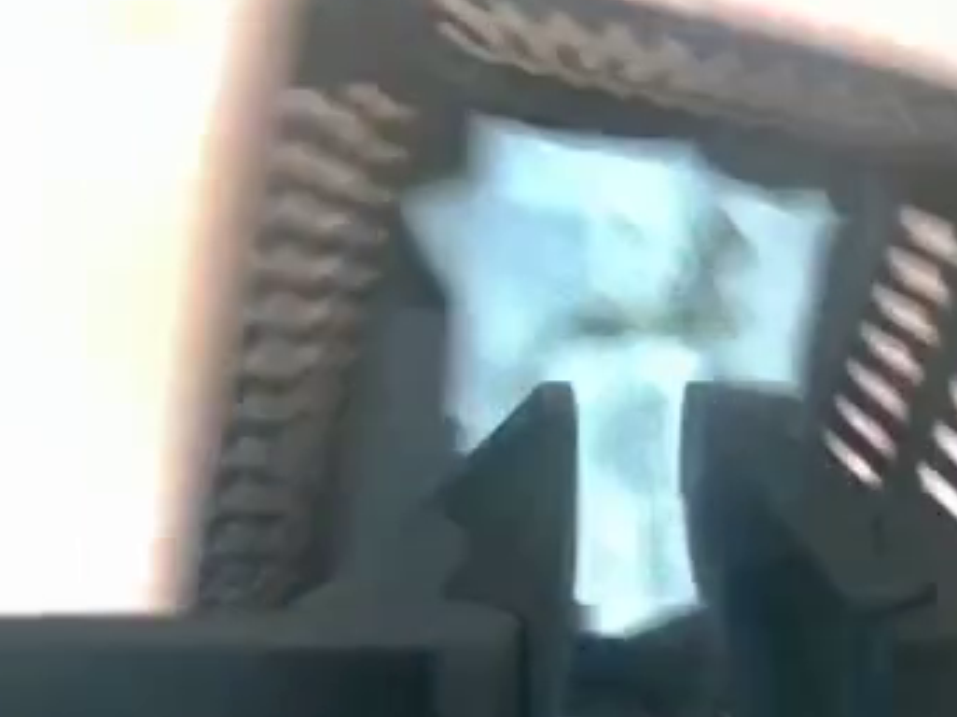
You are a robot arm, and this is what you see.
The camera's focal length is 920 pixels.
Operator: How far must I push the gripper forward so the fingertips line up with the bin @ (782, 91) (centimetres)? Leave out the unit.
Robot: 2.8
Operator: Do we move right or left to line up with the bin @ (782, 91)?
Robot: right
